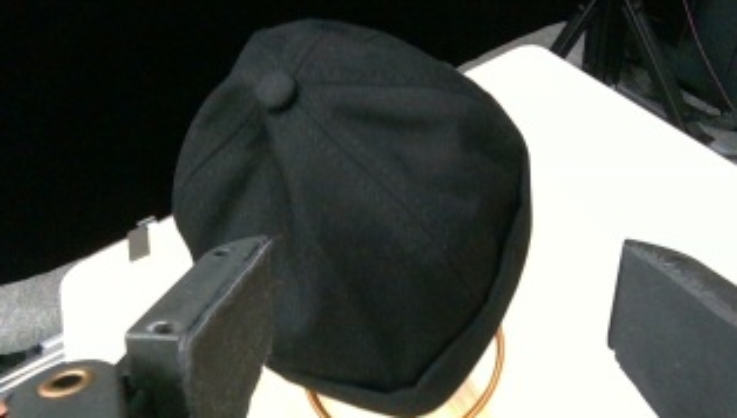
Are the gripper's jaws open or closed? Open
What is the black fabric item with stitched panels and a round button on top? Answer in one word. Cap
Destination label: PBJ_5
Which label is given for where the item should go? PBJ_5
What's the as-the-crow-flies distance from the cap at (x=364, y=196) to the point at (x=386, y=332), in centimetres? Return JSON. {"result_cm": 5.5}
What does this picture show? A black cap with a button on top sits over a white table, between the two dark jaws of a gripper.
